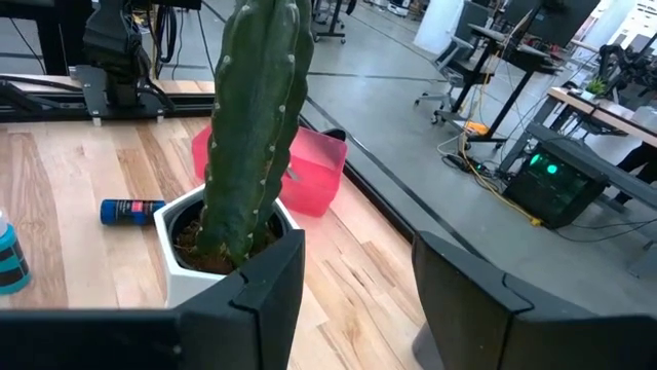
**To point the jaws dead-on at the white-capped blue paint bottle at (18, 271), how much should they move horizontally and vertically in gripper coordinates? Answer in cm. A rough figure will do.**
It's 33 cm left and 15 cm down.

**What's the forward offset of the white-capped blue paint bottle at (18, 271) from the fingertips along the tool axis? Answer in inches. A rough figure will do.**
Something like 8 in.

